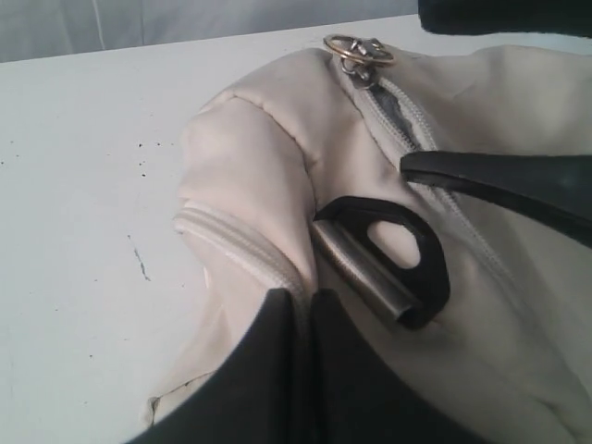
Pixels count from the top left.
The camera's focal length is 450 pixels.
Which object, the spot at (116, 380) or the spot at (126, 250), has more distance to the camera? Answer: The spot at (126, 250).
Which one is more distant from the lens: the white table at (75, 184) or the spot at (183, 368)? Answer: The white table at (75, 184).
